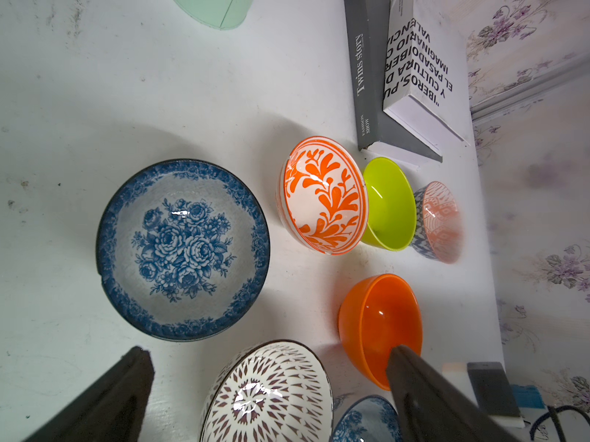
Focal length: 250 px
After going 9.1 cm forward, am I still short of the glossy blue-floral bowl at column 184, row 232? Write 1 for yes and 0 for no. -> 1
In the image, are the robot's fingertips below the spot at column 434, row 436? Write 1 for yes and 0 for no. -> 0
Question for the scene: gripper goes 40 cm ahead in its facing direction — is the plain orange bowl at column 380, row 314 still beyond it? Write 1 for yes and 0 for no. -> 0
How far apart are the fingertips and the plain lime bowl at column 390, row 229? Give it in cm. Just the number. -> 30.2
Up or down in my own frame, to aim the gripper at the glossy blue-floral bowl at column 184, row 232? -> down
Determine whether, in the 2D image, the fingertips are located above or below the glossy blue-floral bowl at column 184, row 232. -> below
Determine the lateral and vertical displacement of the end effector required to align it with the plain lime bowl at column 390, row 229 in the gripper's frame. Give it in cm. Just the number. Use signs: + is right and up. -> [16.5, -8.2]
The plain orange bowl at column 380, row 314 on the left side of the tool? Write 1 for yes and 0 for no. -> 0
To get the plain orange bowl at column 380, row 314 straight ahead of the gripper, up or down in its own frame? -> down
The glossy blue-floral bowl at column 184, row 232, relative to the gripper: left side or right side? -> left
